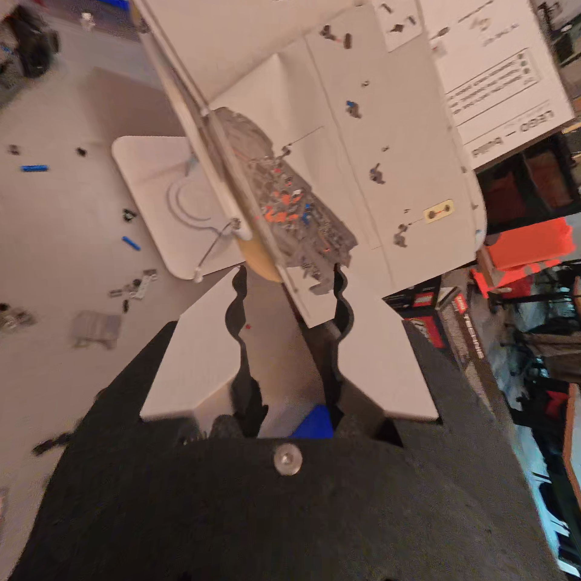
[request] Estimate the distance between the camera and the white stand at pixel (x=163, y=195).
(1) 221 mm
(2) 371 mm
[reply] (2)
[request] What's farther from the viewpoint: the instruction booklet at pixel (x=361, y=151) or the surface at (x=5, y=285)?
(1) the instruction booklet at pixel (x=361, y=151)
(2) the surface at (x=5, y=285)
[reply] (2)
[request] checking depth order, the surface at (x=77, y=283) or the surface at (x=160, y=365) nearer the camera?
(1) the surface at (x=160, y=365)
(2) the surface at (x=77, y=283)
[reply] (1)
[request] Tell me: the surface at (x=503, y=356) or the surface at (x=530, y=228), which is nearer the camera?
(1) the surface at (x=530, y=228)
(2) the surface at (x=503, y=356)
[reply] (1)
